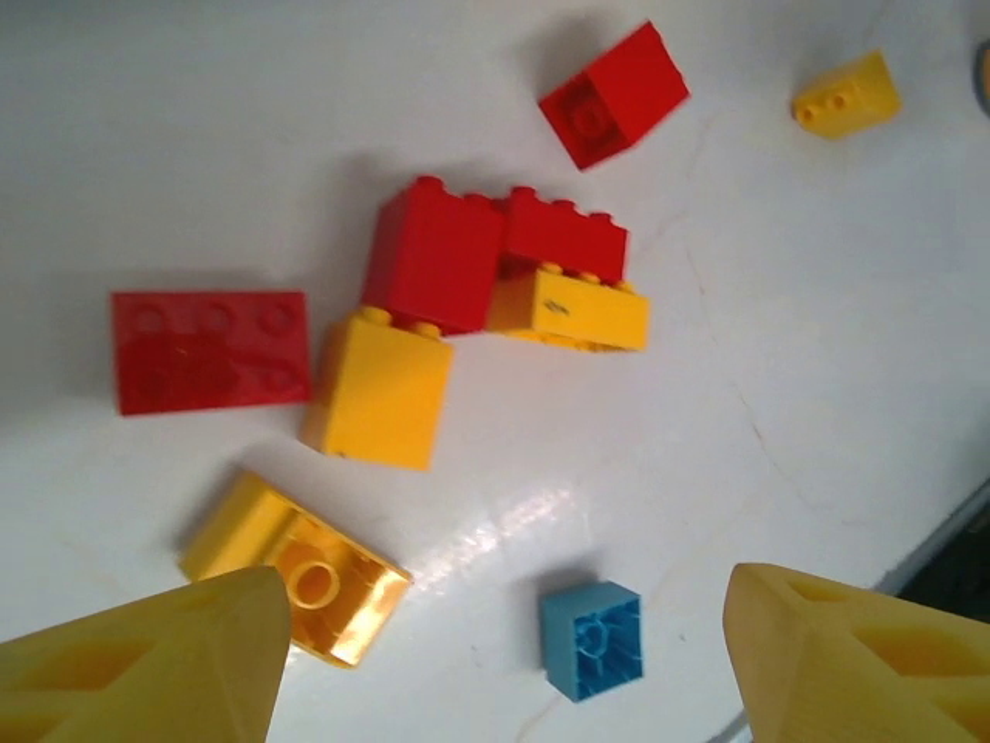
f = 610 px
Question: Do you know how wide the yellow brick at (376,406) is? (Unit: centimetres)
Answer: ~3.6cm

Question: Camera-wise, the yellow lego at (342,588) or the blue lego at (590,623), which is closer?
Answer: The yellow lego

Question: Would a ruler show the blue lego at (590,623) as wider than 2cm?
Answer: Yep

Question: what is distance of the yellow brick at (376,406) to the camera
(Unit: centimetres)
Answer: ~17.0cm

